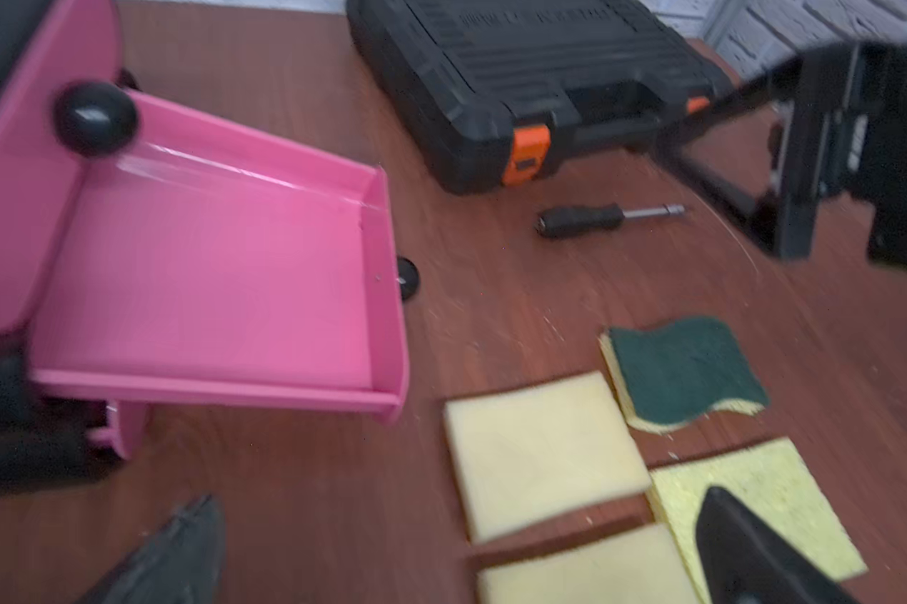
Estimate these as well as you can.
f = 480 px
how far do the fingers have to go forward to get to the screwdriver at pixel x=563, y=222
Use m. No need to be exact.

Approximately 0.32 metres

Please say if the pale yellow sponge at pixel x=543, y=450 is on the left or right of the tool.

Right

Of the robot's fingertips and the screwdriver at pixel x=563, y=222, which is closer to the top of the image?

The screwdriver at pixel x=563, y=222

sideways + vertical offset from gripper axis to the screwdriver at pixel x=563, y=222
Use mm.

86 millimetres right; 93 millimetres down

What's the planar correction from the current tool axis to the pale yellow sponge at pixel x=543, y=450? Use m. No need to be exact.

0.05 metres right; 0.15 metres down

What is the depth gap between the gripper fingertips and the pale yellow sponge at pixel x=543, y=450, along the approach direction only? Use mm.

Approximately 140 millimetres

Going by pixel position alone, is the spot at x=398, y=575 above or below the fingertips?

Below

